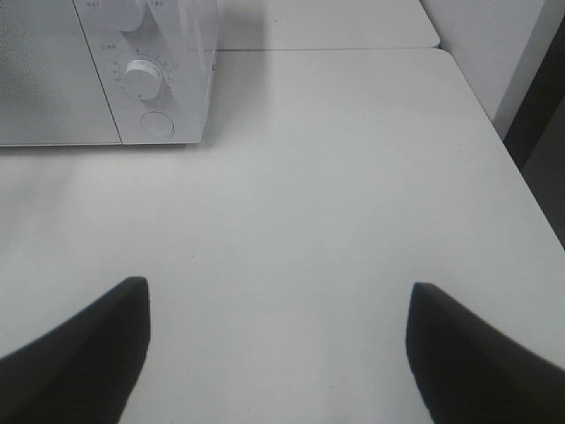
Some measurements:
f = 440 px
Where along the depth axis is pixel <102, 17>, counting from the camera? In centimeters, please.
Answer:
Depth: 39.9 cm.
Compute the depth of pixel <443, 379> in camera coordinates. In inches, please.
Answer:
Around 3.9 in.
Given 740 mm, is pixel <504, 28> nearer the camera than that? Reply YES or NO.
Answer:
YES
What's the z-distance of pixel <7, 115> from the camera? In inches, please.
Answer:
Roughly 18.6 in.
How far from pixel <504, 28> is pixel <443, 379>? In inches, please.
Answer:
22.7 in
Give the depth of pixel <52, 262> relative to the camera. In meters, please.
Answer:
That's 0.422 m.
